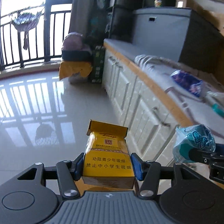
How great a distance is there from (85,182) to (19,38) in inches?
83.17

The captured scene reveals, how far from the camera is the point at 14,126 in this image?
0.819 meters

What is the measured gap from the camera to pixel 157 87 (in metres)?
0.414

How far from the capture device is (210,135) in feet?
0.522

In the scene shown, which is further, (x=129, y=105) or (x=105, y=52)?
(x=105, y=52)

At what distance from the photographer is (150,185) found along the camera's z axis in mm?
63

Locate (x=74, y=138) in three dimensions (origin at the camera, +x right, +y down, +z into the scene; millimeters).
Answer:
(-251, 178, 831)

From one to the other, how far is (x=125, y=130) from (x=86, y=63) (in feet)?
4.151

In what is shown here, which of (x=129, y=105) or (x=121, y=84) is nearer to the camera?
(x=129, y=105)

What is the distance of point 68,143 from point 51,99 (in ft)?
1.923

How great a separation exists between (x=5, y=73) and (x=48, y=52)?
780mm

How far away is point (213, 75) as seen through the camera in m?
0.662

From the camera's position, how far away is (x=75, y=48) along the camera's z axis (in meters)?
1.182

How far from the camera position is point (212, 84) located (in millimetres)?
562

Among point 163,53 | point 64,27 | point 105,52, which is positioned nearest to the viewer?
point 163,53

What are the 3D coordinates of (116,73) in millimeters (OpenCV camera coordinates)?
(38, -289, 921)

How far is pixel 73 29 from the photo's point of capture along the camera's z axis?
1396mm
